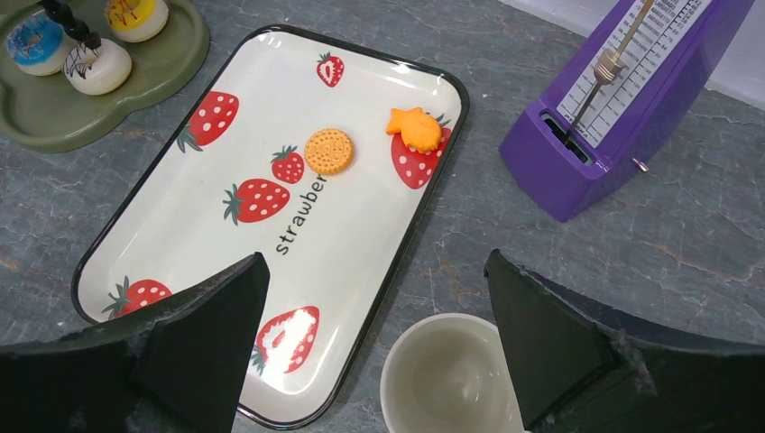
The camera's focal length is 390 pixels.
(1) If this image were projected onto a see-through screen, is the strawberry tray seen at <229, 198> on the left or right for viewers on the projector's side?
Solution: Left
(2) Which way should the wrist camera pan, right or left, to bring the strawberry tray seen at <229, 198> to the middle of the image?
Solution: Left
